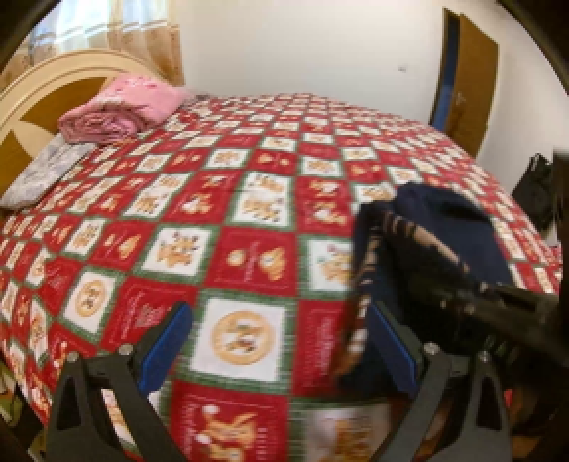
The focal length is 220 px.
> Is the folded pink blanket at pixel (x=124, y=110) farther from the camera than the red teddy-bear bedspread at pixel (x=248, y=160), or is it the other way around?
folded pink blanket
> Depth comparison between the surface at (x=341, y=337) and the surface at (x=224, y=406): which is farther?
surface at (x=341, y=337)
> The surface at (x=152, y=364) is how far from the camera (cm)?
6.3
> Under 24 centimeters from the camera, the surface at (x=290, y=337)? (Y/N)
Y.
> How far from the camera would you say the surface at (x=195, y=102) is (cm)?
102.0
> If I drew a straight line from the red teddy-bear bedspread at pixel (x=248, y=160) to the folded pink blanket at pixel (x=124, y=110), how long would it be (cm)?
63.0
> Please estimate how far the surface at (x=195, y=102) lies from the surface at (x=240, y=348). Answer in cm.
132.6
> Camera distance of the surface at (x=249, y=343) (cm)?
17.2
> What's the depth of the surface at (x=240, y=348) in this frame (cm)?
16.8
